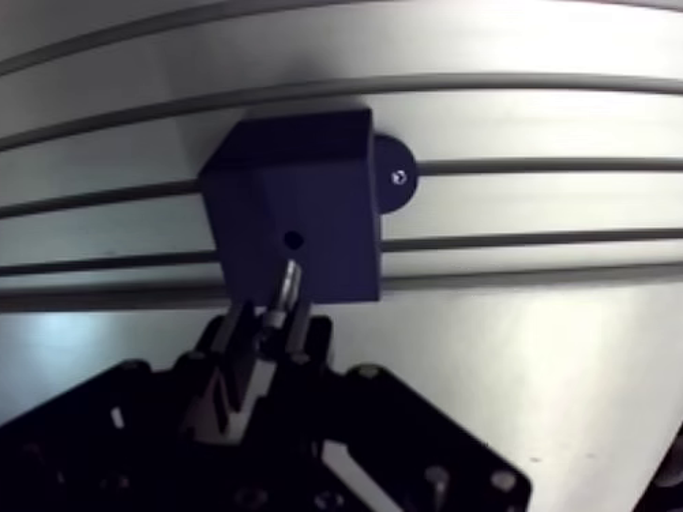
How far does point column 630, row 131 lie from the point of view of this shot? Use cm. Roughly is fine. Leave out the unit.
26
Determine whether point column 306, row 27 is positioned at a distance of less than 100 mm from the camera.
no
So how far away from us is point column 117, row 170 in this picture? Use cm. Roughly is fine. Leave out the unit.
30
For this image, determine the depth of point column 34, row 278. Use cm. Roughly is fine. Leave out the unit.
35
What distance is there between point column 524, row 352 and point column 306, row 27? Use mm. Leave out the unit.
255
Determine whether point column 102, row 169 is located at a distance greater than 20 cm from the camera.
yes
